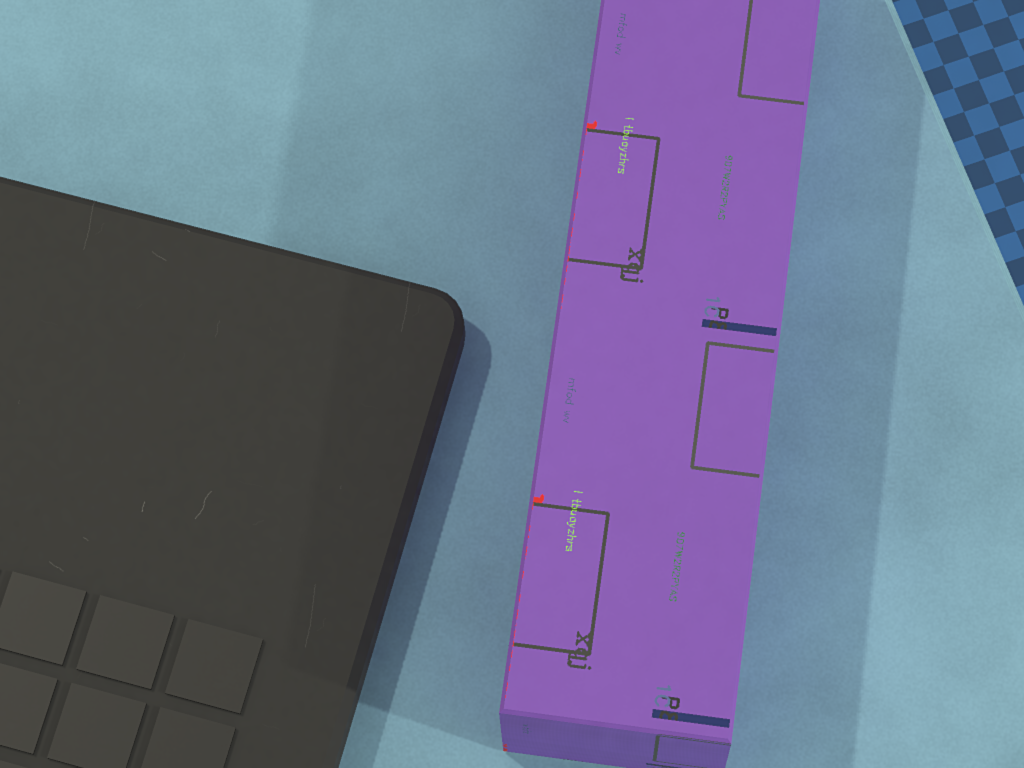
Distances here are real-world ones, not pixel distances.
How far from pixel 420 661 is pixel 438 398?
55 millimetres

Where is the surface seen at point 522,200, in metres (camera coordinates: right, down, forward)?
(0.002, -0.040, 0.666)

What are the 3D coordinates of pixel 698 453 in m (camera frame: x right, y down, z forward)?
(0.037, 0.014, 0.606)

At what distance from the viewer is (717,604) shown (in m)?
0.596

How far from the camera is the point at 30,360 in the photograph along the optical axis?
2.114ft

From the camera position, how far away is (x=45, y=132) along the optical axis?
26.50 inches

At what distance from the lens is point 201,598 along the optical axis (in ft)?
2.060

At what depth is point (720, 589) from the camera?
1.960 ft

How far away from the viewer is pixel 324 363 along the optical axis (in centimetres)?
64.3

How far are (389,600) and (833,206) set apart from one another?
0.130 meters

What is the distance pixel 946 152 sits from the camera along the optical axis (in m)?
0.668

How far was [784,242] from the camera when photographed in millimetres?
619

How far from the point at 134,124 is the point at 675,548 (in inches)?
6.43

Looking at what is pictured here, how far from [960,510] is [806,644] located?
0.044 m

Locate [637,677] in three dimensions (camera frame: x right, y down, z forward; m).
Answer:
(0.024, 0.057, 0.592)

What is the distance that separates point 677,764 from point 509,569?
0.057 meters

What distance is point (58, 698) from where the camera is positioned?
24.49 inches

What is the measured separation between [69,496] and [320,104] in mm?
106
